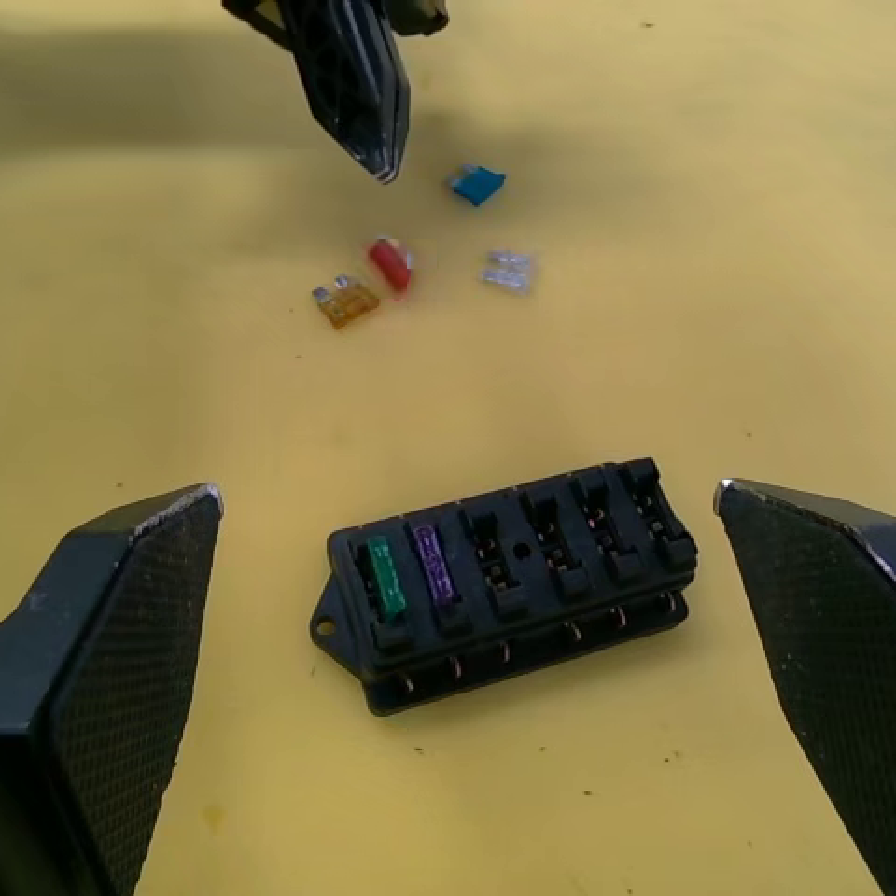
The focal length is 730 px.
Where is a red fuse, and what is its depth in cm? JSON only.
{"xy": [389, 256], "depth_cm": 25.4}
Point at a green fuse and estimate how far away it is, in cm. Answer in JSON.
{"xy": [392, 598], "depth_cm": 17.1}
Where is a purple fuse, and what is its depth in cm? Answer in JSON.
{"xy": [426, 536], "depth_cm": 17.7}
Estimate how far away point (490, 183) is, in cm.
28.0
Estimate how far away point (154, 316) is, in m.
0.242
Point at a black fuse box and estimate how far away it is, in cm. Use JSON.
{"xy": [471, 592], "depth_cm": 18.1}
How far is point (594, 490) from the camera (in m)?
0.190
